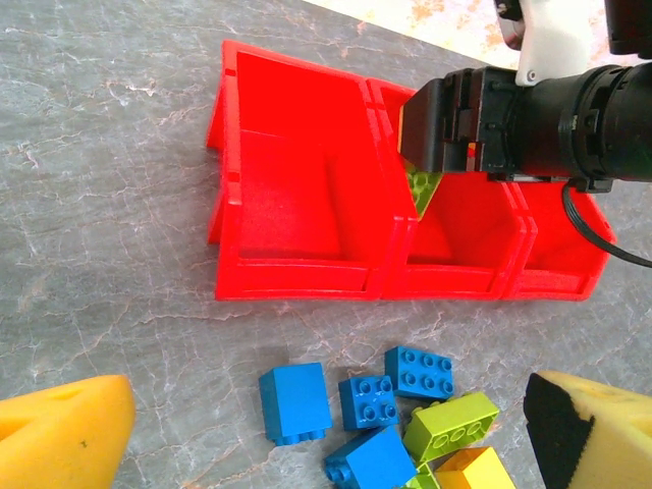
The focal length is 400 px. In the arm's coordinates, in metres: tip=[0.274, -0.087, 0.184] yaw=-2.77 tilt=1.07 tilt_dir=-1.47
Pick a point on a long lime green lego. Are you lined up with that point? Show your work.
Long lime green lego: at (442, 428)
Where the gripper would land if it went straight down: (199, 451)
Error right in the picture ≈ 0.147 m
Error up in the picture ≈ 0.014 m
Picture right, in the arm's axes = (cos(yaw), sin(yaw)) = (cos(-2.77), sin(-2.77)) = (-0.932, -0.363)
Picture up, in the arm's axes = (-sin(yaw), cos(yaw)) = (0.363, -0.932)
Move = error right × picture right + error up × picture up = 0.147 × (-0.932, -0.363) + 0.014 × (0.363, -0.932) = (-0.132, -0.066) m
Goal = tip + move = (0.274, -0.087) + (-0.132, -0.066) = (0.142, -0.153) m
Distance to move = √((-0.132)² + (-0.066)²) = 0.148 m
Lined up (within 0.02 m)? 0.148 ≥ 0.02, so no
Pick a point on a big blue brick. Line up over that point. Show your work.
Big blue brick: at (292, 389)
Where the gripper would land if it went straight down: (199, 451)
Error right in the picture ≈ 0.045 m
Error up in the picture ≈ 0.033 m
Picture right, in the arm's axes = (cos(yaw), sin(yaw)) = (cos(-2.77), sin(-2.77)) = (-0.932, -0.363)
Picture up, in the arm's axes = (-sin(yaw), cos(yaw)) = (0.363, -0.932)
Move = error right × picture right + error up × picture up = 0.045 × (-0.932, -0.363) + 0.033 × (0.363, -0.932) = (-0.030, -0.047) m
Goal = tip + move = (0.274, -0.087) + (-0.030, -0.047) = (0.244, -0.134) m
Distance to move = √((-0.030)² + (-0.047)²) = 0.056 m
Lined up already (within 0.02 m)? 0.056 ≥ 0.02, so no
